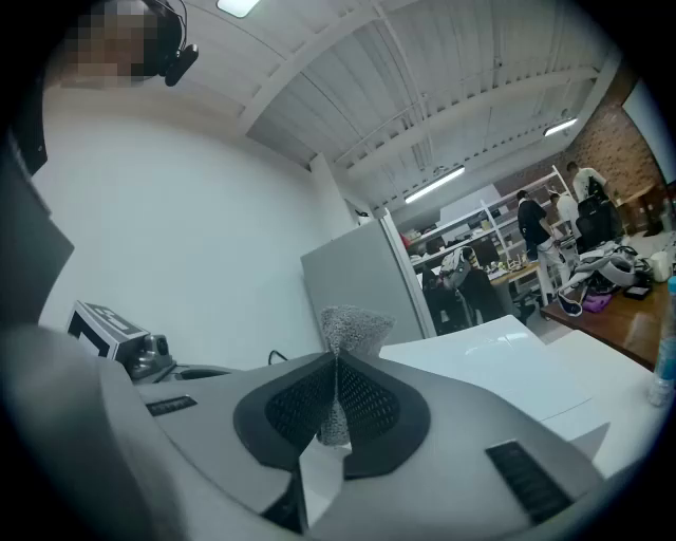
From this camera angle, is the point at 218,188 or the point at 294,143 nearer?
the point at 218,188

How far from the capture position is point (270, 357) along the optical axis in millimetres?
856

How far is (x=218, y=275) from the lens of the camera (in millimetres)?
807

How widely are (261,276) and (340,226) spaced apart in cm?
126.5

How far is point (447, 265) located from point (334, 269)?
142.3 cm

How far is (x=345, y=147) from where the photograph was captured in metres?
2.330

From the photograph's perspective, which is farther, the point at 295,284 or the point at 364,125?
the point at 364,125

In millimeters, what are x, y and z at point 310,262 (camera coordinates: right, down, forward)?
(-199, -52, 1178)

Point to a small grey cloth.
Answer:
[349,322]

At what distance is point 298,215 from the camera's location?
1.651m

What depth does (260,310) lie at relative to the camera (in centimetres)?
94.5

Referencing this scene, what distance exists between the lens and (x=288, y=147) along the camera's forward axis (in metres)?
2.031

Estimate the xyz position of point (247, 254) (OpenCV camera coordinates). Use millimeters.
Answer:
(-616, -107, 1023)

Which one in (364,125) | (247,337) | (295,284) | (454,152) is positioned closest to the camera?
(247,337)

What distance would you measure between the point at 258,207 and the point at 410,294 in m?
1.340

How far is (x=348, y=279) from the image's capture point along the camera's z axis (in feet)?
3.426

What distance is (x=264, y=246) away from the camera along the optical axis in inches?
45.62

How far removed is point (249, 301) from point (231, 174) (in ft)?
3.623
